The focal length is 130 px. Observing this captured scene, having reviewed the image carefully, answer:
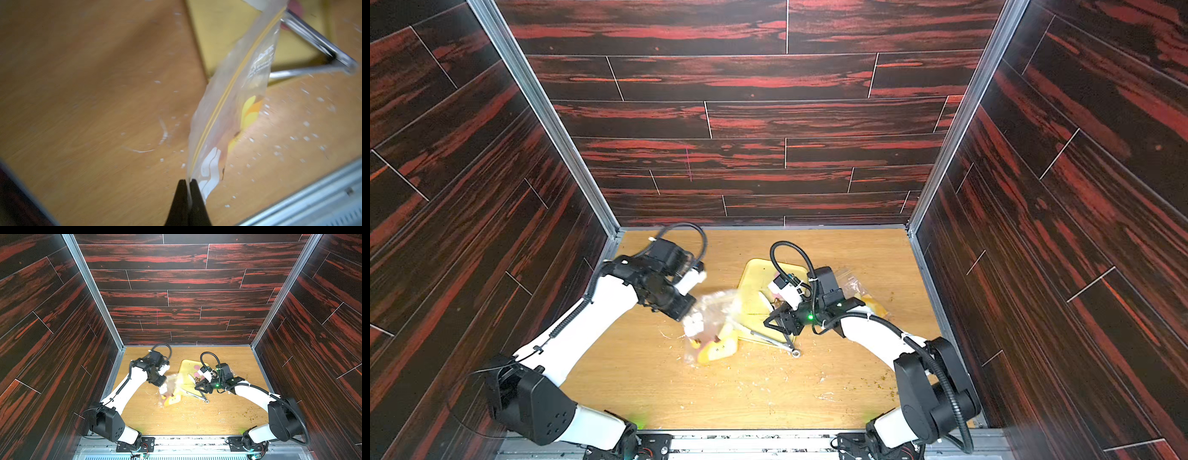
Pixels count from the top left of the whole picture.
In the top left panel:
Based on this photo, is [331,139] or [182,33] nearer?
[182,33]

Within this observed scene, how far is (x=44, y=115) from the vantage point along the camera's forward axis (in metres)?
0.243

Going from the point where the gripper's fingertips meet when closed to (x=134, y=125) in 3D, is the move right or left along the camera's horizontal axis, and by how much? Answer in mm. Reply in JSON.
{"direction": "left", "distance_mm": 98}

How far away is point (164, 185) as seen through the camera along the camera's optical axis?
0.894 feet

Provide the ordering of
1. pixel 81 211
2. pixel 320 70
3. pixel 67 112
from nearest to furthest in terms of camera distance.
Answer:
pixel 320 70 < pixel 67 112 < pixel 81 211

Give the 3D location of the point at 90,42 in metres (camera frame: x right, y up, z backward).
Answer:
(-0.167, 0.118, -0.224)

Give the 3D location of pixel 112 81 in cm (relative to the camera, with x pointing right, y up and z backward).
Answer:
(-13.3, 5.6, -23.5)

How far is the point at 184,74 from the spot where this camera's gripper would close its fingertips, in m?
0.184

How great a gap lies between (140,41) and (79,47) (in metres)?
0.109

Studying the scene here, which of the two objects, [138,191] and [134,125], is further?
[138,191]

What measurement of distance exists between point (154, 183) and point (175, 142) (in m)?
0.098

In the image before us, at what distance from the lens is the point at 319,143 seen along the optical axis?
10.37 inches

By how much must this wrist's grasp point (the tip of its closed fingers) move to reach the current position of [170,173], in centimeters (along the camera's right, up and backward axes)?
(-3.1, -6.7, -17.3)

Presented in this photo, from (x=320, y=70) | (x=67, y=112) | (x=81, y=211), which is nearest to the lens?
(x=320, y=70)

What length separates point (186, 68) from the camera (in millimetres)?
234

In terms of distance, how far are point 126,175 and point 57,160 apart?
0.141m

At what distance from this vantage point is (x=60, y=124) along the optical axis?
0.809 feet

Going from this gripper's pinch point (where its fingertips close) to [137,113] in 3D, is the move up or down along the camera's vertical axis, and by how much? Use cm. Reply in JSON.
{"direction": "up", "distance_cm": 5.2}

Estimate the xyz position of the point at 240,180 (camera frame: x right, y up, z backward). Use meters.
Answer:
(0.120, -0.135, -0.274)

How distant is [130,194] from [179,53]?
29.0 cm

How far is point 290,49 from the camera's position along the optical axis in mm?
230

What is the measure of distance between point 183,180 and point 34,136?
0.335 m

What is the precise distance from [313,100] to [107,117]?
1.326 ft

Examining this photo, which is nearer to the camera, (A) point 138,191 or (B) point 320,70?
(B) point 320,70

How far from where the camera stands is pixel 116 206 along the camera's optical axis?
0.915ft

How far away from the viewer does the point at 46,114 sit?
0.243 metres

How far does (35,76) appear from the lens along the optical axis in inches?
9.11
